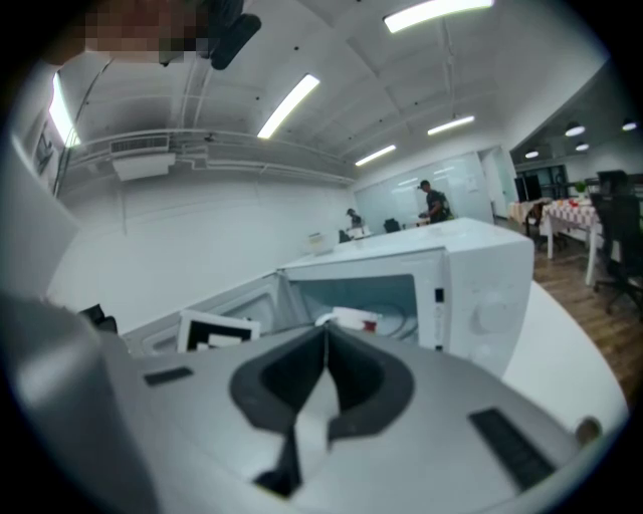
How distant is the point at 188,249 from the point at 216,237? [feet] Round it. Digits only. 2
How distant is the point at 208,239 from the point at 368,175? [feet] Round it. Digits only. 17
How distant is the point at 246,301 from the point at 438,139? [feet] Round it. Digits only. 19
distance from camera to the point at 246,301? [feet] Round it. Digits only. 1
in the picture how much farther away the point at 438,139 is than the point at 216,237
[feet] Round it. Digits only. 3
